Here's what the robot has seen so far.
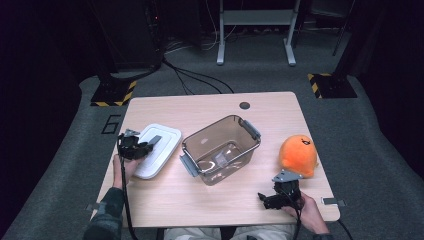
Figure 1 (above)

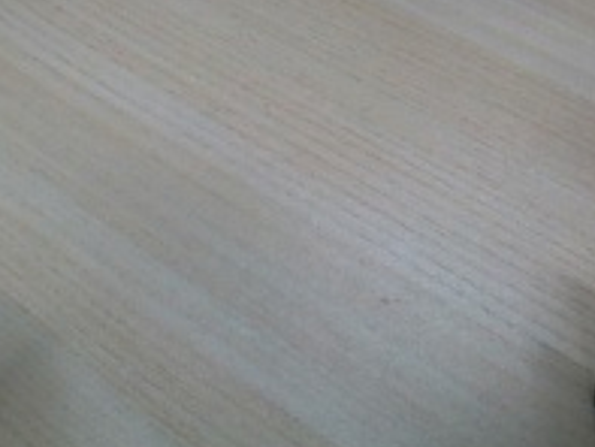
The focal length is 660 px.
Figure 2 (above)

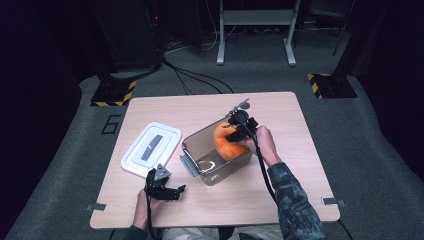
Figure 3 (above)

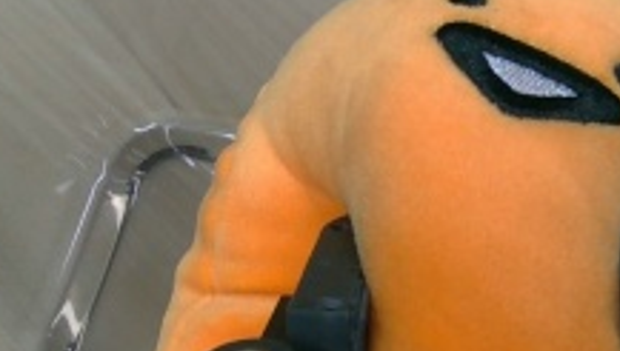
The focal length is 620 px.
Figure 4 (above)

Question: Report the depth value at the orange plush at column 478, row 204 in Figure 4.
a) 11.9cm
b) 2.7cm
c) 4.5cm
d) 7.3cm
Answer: d

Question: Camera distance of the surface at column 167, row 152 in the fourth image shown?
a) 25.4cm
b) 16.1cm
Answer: a

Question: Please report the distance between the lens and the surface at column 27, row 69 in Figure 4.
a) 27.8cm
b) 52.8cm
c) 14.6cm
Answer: a

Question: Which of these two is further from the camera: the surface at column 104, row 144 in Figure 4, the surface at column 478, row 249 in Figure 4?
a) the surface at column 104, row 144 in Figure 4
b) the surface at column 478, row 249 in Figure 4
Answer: a

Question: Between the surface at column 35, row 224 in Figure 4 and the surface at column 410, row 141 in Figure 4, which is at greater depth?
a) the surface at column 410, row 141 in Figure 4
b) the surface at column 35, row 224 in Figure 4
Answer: b

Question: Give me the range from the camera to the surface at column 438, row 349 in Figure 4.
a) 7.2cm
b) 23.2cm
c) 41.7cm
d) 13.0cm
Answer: a

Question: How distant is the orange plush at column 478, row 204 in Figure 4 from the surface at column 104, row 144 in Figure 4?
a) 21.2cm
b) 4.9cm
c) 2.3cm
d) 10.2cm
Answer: a

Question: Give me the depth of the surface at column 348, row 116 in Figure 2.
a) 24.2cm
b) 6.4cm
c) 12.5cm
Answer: c

